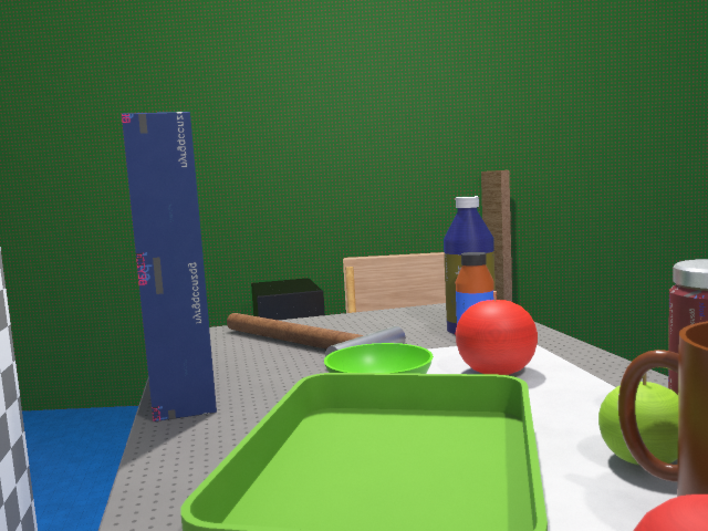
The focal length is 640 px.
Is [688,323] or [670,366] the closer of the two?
[670,366]

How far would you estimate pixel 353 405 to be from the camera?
1.880 feet

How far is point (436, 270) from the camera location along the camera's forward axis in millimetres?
2125

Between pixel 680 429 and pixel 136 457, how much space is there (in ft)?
1.279

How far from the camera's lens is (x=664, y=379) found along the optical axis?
2.013ft

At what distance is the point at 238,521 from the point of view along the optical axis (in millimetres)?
391

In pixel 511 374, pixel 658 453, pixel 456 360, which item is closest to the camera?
pixel 658 453

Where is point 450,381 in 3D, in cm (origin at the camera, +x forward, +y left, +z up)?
(55.0, -8.4, -10.0)

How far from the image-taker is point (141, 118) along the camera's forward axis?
547 mm

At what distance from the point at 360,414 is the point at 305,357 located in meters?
0.216

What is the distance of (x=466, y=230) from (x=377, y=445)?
1.281 ft

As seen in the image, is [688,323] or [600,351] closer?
[688,323]

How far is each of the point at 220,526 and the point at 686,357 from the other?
256mm

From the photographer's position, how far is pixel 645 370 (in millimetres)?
372

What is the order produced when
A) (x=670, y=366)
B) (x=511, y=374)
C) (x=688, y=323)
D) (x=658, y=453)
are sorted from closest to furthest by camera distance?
(x=670, y=366), (x=658, y=453), (x=688, y=323), (x=511, y=374)

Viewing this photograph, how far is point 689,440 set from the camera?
1.085ft

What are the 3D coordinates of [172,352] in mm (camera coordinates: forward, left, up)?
(577, 165, -79)

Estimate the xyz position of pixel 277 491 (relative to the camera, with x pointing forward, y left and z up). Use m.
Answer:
(0.426, 0.052, -0.152)

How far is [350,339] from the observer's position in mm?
748

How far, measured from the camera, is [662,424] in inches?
16.29

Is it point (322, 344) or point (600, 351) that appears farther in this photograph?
point (322, 344)

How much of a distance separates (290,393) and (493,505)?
198 millimetres

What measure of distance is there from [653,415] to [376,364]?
304mm
